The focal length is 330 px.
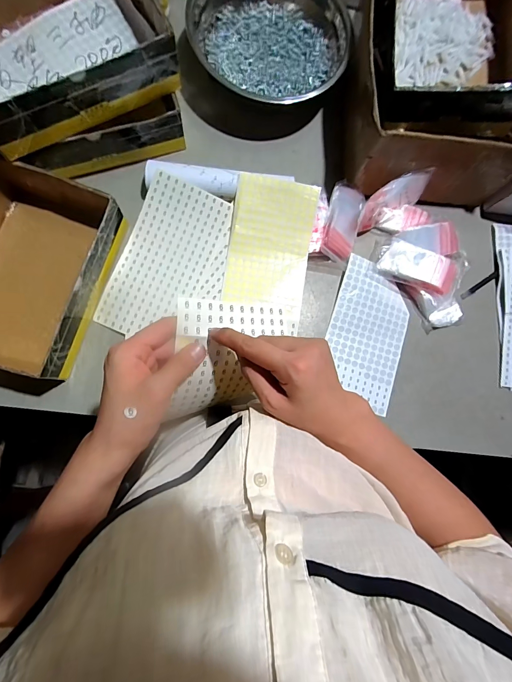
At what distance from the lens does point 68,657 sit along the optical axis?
0.458ft

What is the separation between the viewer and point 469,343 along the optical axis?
544 mm

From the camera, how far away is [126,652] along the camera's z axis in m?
0.142

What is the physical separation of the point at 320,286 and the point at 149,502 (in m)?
0.399

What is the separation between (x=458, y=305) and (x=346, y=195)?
0.249 meters

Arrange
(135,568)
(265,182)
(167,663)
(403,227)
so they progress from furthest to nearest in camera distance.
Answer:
(403,227) → (265,182) → (135,568) → (167,663)

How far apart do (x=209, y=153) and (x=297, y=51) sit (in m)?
0.230

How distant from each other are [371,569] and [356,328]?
372mm

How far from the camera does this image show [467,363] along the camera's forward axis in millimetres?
536

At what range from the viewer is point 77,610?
15.6cm

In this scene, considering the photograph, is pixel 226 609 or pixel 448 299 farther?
pixel 448 299

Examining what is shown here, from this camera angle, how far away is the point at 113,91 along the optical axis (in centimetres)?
40.1

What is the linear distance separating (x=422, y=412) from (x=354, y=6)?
0.640m

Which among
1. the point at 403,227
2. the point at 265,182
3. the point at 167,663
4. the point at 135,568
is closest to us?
the point at 167,663

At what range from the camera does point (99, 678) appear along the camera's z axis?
5.29 inches

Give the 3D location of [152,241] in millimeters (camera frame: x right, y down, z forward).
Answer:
(-155, -148, 487)

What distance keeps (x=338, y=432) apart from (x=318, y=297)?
0.263m

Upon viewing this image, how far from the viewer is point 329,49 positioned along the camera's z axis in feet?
1.740

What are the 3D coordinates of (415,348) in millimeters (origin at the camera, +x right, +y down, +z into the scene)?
(258, 12, 525)

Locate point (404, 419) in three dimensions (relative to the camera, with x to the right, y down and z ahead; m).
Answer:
(0.233, 0.124, 0.513)

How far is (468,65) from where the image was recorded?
1.552 feet

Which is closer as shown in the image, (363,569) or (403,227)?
(363,569)
